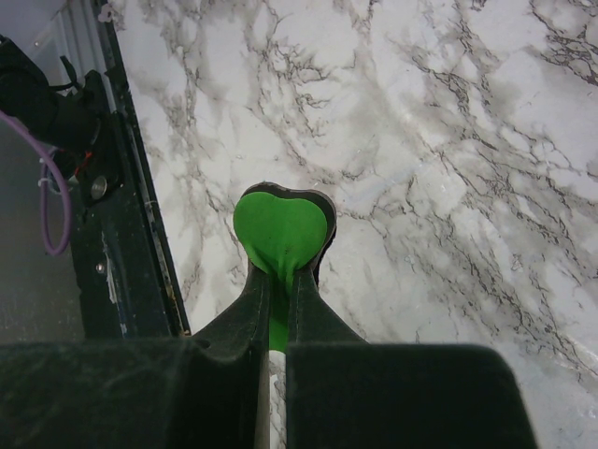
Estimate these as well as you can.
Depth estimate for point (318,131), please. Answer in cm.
32.6

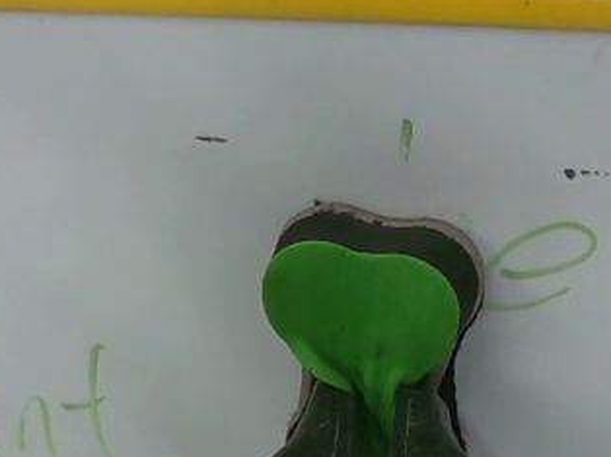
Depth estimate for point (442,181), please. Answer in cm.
13.5

